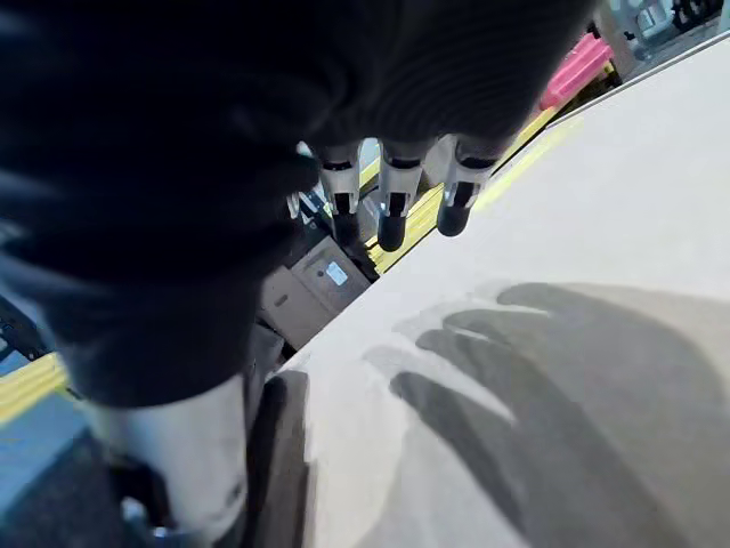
1. depth of the spot at (177, 324)
5.5 cm.
2. How far from the camera would you say the spot at (657, 244) is?
10.3 cm.
3. Between the spot at (372, 498) and the spot at (62, 448), what's closest to the camera?
The spot at (62, 448).
4. Guess how far the spot at (164, 476) is from the lens.
6.8 cm.
